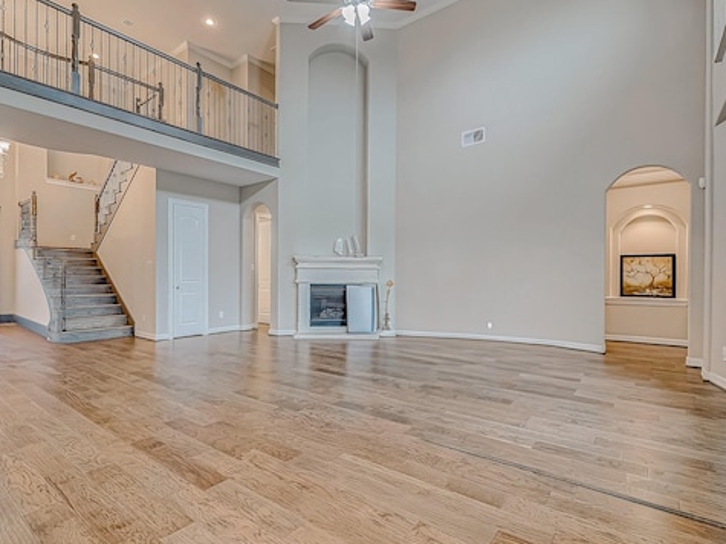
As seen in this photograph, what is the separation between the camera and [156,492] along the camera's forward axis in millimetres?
1908

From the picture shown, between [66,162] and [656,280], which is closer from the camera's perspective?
[656,280]

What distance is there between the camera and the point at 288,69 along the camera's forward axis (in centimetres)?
739

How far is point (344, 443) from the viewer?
257cm

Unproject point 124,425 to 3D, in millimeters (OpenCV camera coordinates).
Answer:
(-1750, 1123, 2747)

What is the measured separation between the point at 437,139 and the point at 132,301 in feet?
20.9

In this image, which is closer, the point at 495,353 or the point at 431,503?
the point at 431,503

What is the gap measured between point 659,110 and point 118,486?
7.00m

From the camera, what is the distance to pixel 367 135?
25.3 feet

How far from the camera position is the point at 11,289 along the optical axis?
8547 millimetres

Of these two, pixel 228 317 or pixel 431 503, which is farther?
pixel 228 317

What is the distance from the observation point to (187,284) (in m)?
6.92

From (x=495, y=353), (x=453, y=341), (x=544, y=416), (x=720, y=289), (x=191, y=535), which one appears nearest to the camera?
(x=191, y=535)

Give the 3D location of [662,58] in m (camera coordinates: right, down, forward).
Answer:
(3.87, -2.78, 5.48)

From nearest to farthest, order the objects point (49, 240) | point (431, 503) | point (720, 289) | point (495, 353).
1. point (431, 503)
2. point (720, 289)
3. point (495, 353)
4. point (49, 240)

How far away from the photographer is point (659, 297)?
23.5ft

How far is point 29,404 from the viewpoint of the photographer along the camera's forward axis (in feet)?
10.3

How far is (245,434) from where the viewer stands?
8.74 ft

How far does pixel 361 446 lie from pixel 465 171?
5.56 meters

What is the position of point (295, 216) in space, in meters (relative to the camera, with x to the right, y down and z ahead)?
(-1.30, -1.05, 7.36)

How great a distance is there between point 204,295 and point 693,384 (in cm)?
702

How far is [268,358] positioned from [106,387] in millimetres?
1944

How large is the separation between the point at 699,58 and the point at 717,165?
67.4 inches
